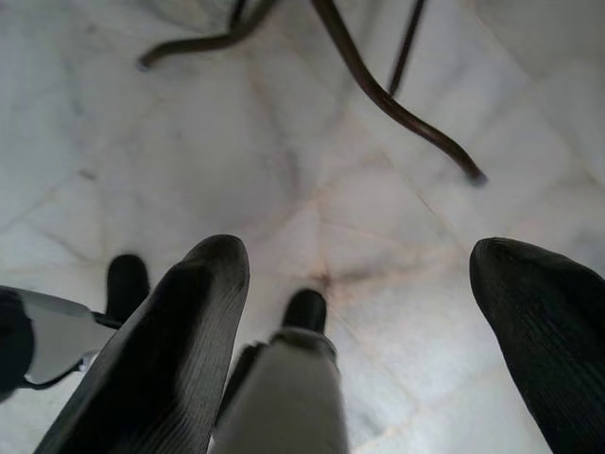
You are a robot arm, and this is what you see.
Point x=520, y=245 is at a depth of 8.6 centimeters.
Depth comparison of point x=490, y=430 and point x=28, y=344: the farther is point x=490, y=430.
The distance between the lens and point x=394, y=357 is 63.3 centimeters.
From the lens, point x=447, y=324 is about 63.5 centimeters away.
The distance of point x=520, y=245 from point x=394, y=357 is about 59.7 centimeters.
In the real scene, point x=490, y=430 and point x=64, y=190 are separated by 83.4 centimeters, point to point.
